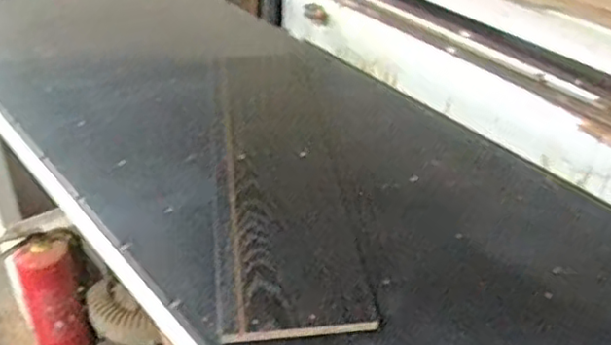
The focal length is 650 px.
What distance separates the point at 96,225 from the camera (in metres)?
0.862

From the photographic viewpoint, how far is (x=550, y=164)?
1283 millimetres

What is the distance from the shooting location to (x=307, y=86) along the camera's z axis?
1.098 metres

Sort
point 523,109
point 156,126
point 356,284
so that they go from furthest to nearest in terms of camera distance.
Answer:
1. point 523,109
2. point 156,126
3. point 356,284

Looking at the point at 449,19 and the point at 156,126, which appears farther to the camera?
the point at 449,19

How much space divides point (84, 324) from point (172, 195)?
878mm

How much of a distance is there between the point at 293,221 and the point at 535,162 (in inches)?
26.22

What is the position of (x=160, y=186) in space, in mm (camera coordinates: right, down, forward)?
(-202, 20, 908)

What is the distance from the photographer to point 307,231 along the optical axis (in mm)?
837

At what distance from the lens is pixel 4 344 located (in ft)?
5.695

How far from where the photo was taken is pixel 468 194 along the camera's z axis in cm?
92.1

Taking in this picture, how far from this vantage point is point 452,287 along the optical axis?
0.781m

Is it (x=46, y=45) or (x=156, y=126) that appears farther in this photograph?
(x=46, y=45)

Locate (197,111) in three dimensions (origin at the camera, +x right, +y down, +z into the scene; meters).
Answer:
(-0.174, -0.098, 1.041)

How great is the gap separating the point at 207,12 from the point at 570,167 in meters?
0.796

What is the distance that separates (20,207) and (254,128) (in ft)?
2.502

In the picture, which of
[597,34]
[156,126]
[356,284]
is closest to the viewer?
[356,284]

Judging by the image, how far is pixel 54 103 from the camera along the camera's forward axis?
1.071m

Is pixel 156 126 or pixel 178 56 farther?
pixel 178 56

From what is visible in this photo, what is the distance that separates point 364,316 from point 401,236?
6.20 inches

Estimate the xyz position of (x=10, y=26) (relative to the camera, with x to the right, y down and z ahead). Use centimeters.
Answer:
(-58.0, -28.6, 128.7)

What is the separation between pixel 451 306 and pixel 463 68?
0.711m

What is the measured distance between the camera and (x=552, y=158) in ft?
4.181
